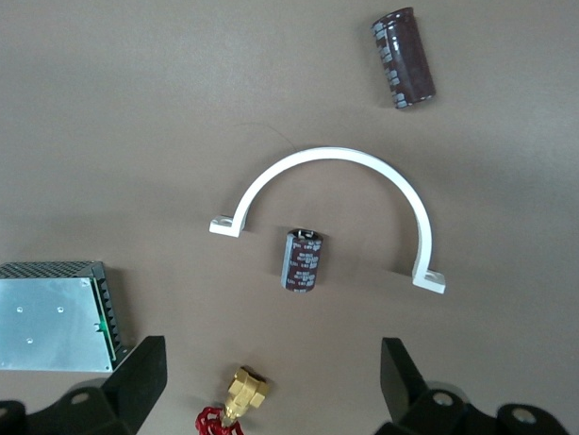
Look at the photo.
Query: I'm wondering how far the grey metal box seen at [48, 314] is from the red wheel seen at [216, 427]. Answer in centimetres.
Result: 19.1
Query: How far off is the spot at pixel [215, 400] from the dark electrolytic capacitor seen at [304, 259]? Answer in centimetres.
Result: 20.2
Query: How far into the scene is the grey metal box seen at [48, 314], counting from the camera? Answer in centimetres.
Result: 33.5
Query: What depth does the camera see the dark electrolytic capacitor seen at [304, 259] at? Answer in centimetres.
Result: 29.6
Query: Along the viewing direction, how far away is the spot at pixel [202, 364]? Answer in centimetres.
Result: 37.3
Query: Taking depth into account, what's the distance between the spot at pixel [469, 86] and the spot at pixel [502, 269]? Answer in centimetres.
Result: 15.3
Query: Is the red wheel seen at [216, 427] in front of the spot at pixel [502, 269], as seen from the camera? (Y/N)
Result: N
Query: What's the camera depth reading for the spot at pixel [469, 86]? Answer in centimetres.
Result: 27.0
